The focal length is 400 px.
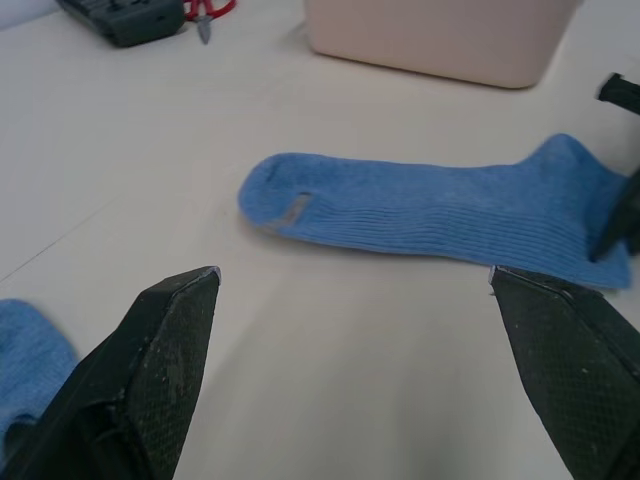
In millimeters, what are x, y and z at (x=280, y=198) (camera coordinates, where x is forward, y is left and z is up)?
(231, 23, 24)

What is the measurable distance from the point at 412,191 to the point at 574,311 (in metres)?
0.164

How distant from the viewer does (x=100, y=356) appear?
61 mm

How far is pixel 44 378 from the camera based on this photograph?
164 mm

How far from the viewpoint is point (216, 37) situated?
442 mm

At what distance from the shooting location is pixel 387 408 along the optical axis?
14.3cm

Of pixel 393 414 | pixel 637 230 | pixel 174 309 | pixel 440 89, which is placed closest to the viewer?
pixel 174 309

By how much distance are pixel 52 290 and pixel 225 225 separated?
95 millimetres

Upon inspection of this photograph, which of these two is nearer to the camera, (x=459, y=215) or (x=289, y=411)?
(x=289, y=411)

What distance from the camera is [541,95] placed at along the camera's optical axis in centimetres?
32.4

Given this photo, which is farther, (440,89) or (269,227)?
(440,89)

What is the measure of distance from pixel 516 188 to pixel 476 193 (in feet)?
0.085

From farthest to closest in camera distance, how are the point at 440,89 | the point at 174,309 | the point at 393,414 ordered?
the point at 440,89 → the point at 393,414 → the point at 174,309

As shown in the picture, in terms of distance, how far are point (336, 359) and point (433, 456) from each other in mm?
54

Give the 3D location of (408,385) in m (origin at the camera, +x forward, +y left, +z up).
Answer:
(0.145, -0.033, -0.054)

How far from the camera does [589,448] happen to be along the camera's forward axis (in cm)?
6.4

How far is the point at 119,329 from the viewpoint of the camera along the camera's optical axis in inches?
2.59

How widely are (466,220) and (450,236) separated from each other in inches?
0.54

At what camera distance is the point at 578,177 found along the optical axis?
23.0 cm

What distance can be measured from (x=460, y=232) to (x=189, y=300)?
161 mm

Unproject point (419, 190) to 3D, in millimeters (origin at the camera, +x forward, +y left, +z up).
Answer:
(228, -58, 28)

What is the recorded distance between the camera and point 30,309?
0.609ft

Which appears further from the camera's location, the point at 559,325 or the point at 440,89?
the point at 440,89
